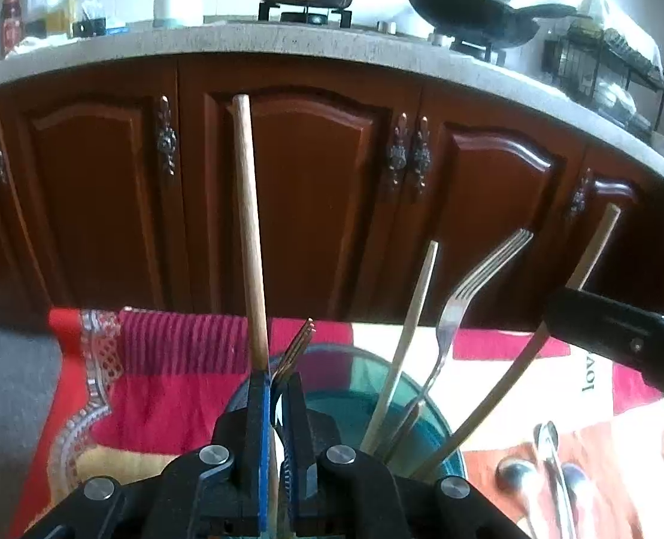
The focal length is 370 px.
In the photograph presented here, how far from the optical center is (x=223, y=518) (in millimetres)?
61

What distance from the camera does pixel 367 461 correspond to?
0.08 meters

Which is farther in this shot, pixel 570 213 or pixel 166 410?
pixel 570 213

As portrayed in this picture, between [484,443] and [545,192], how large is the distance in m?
0.59

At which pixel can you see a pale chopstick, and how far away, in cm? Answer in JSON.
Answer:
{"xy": [404, 342], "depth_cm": 17.0}

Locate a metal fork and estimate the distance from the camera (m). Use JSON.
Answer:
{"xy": [464, 294], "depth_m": 0.150}

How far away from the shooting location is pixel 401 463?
178 mm

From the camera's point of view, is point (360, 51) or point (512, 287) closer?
point (360, 51)

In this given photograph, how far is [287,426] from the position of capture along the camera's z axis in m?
0.09

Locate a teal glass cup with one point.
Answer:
(356, 432)

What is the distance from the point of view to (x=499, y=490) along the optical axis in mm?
257

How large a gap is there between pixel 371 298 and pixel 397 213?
0.22 m

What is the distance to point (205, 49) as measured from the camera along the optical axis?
0.47m

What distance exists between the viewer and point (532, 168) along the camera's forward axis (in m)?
0.65

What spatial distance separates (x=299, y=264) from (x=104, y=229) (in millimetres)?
415

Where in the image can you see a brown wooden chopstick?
[249,228]

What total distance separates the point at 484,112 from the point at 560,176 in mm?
238

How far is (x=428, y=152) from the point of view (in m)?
0.62

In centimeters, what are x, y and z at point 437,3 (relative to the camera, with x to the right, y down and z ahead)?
(26.2, -59.0, 64.4)

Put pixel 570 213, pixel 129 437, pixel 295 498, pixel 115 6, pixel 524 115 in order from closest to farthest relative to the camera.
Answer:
pixel 295 498
pixel 129 437
pixel 524 115
pixel 570 213
pixel 115 6

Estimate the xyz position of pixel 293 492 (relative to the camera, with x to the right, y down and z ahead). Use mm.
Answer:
(-7, 49, 70)
